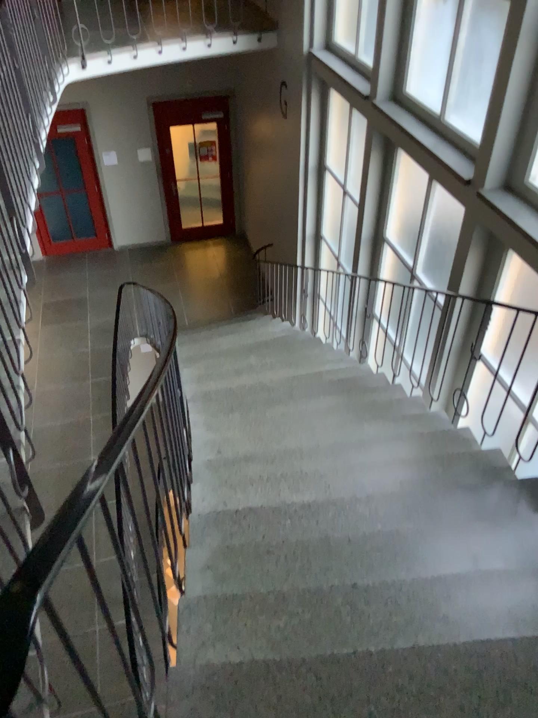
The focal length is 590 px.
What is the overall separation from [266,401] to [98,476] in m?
3.26

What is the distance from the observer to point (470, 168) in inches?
144

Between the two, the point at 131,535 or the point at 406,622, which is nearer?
the point at 131,535

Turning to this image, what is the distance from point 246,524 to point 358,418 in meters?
1.49

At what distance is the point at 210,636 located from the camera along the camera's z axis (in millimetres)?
1815

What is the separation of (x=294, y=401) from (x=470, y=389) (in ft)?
4.04

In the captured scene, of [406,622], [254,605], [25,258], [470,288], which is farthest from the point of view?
[470,288]

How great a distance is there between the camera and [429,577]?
6.80ft

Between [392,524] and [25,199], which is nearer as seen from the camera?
[392,524]

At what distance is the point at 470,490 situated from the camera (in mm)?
2727

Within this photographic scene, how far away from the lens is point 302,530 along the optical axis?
248 centimetres

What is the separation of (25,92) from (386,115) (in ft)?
8.58

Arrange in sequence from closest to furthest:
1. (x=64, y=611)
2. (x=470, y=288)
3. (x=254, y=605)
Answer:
(x=64, y=611), (x=254, y=605), (x=470, y=288)

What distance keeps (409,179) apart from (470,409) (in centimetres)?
186

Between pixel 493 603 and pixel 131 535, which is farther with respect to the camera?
pixel 493 603

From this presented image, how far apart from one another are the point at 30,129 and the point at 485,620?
3.06m

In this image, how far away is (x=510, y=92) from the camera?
3125 mm

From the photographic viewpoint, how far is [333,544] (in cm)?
235

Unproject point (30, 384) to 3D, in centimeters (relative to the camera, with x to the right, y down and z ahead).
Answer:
(-89, 12, 222)

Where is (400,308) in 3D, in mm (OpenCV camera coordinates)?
(987, -318, 4406)

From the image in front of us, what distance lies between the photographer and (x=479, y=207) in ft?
11.4

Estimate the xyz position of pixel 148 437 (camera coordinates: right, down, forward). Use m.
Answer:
(-0.33, 0.24, 1.63)

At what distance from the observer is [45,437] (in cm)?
189
